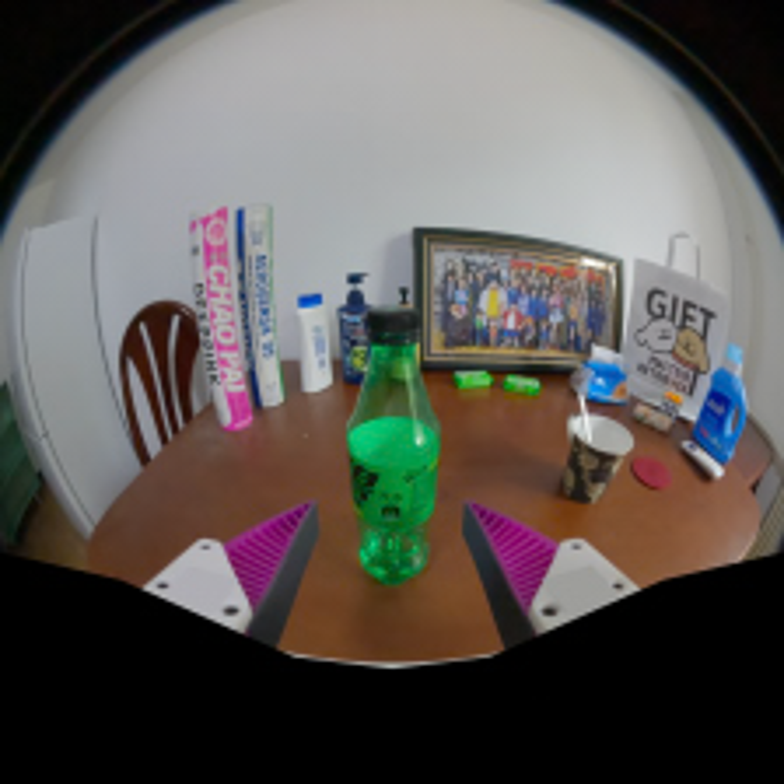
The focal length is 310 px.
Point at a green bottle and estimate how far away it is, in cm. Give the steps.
Position in the image: (393, 435)
Edge pixels: (348, 446), (439, 446)
Span in pixels = 439 - 348 = 91 px
Actual span ~ 5.8 cm
Distance = focal length * actual span / span in pixels = 310 * 5.8 / 91 = 19.8 cm
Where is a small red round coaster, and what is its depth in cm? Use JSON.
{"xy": [642, 467], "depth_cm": 37.1}
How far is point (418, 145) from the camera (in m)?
0.590
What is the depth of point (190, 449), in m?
0.445
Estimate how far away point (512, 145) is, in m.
0.564
